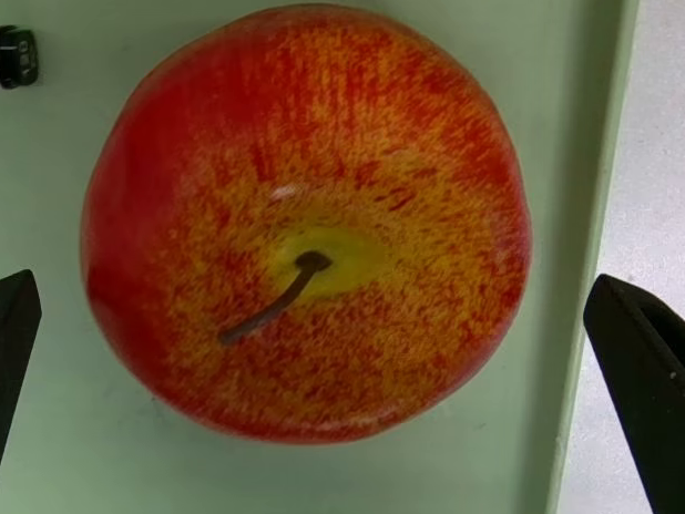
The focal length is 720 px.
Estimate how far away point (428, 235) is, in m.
0.11
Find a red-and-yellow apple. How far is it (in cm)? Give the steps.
Position in the image: (304, 220)
Edge pixels: (102, 329), (505, 128)
Size in pixels = √((505 - 102)² + (329 - 128)²) = 450 px
Real size ≈ 7.2 cm
Distance = focal length · real size / size in pixels = 720 · 7.2 / 450 = 11.5 cm
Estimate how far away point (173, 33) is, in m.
0.16
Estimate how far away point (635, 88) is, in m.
0.16
